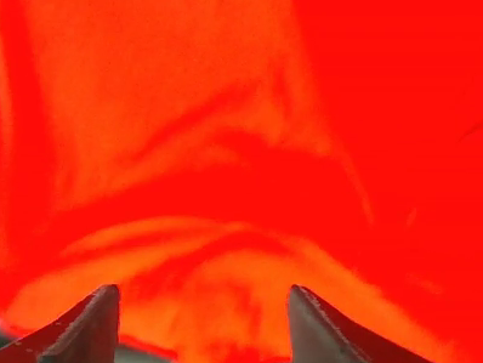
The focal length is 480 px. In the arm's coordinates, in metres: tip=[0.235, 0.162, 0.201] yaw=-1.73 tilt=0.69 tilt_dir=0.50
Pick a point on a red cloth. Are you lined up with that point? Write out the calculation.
Red cloth: at (198, 124)
Going straight down, the gripper lands at: (337, 178)
Offset right in the image ≈ -0.101 m
Offset up in the image ≈ 0.029 m
Image right, in the arm's axes = (cos(yaw), sin(yaw)) = (cos(-1.73), sin(-1.73)) = (-0.159, -0.987)
Image up, in the arm's axes = (-sin(yaw), cos(yaw)) = (0.987, -0.159)
Move = offset right · image right + offset up · image up = -0.101 · (-0.159, -0.987) + 0.029 · (0.987, -0.159) = (0.045, 0.095) m
Goal = tip + move = (0.235, 0.162) + (0.045, 0.095) = (0.280, 0.257) m
Length of the move = √(0.045² + 0.095²) = 0.105 m
Lined up (within 0.02 m)? 0.105 ≥ 0.02, so no
